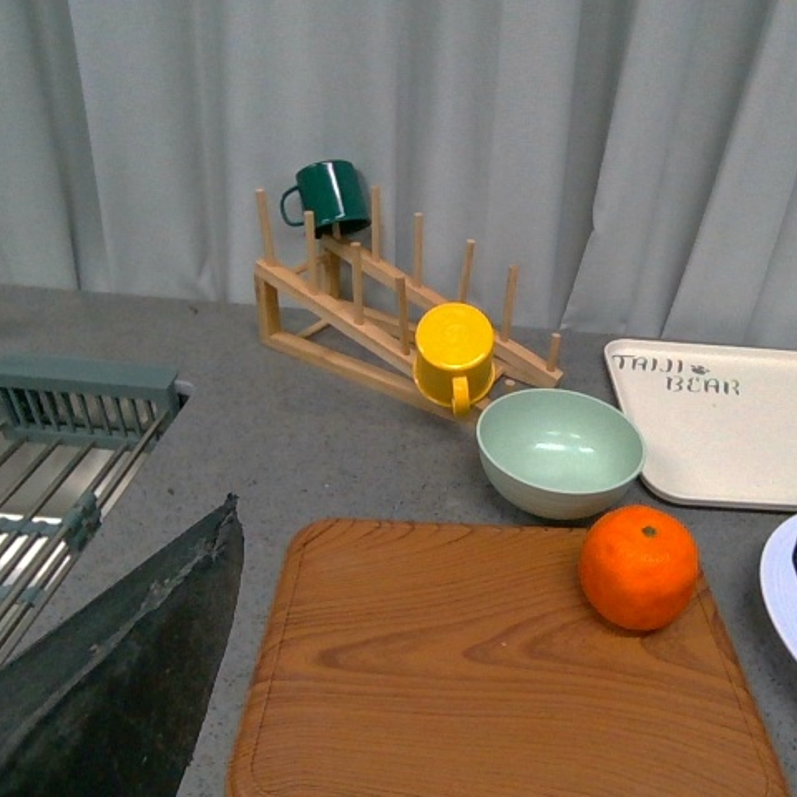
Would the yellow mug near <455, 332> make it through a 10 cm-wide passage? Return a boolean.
True
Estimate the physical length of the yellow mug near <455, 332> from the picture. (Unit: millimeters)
95 mm.
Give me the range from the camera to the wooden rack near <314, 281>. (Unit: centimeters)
69.2 cm.
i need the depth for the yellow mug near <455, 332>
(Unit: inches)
22.4 in.
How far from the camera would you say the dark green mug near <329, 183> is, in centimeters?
70.3 cm.
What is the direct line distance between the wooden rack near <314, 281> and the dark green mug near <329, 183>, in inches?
4.2 in.
